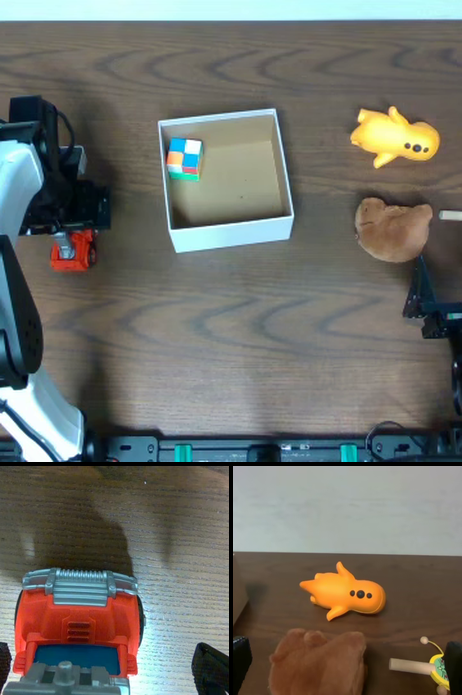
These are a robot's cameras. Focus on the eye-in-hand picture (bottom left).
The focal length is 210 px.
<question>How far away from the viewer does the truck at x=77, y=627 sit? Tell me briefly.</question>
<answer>8.8 centimetres or so.</answer>
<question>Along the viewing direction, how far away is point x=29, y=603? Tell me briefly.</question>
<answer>I'd say 8.9 centimetres.</answer>
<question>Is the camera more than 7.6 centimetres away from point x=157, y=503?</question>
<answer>Yes</answer>
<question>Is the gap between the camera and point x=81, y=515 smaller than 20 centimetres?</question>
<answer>Yes</answer>
